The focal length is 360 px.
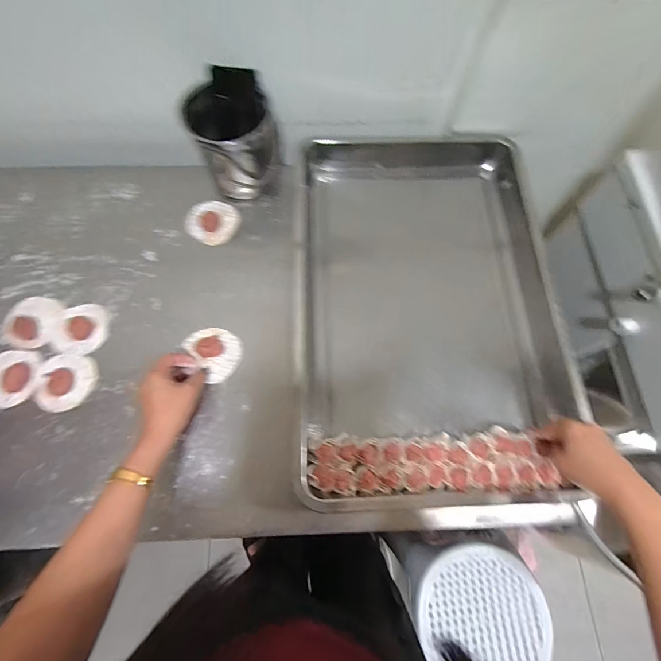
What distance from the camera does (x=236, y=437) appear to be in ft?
1.645

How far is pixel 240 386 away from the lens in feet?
1.683

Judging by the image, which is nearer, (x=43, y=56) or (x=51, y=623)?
(x=51, y=623)

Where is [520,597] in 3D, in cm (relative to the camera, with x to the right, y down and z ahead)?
(39.1, 55.1, 73.7)

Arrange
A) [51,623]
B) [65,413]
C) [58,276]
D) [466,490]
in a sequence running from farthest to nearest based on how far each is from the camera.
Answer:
[58,276]
[65,413]
[466,490]
[51,623]

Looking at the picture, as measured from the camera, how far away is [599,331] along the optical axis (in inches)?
26.19

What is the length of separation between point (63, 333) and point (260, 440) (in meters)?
0.345

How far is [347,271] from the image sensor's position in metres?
0.601

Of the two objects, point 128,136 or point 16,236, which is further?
point 128,136

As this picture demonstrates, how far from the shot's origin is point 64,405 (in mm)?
506

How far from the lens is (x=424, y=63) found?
1.915ft

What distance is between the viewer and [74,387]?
0.516 metres

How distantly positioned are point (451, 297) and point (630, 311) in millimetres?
294

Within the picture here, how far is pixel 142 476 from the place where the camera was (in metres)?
0.391

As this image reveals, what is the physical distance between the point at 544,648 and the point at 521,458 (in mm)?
549

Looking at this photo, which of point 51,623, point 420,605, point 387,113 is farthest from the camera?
point 420,605

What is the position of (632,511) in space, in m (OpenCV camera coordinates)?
(0.281, 0.168, 0.332)

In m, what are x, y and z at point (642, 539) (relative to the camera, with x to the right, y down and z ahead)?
(0.279, 0.187, 0.319)

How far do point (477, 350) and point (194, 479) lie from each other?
45.6 cm

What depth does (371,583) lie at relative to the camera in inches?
29.27

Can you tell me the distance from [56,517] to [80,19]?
793 mm

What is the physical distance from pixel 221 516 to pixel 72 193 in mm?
574

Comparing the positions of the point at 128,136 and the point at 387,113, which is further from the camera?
the point at 128,136
